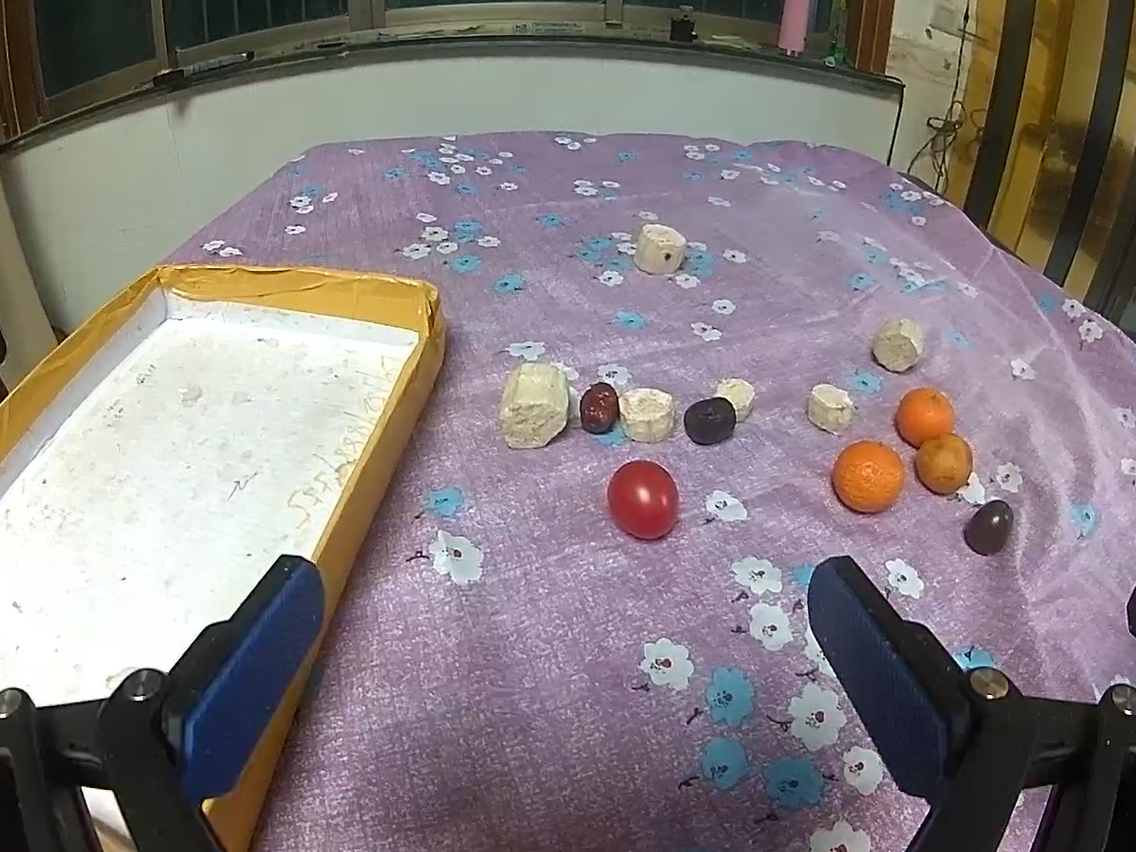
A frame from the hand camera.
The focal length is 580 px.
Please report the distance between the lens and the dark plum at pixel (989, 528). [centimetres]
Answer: Roughly 21 cm.
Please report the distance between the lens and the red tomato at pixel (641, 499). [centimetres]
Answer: Roughly 22 cm.
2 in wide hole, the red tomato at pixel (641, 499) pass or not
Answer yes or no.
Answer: Yes.
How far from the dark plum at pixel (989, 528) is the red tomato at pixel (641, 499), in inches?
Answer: Roughly 7 in.
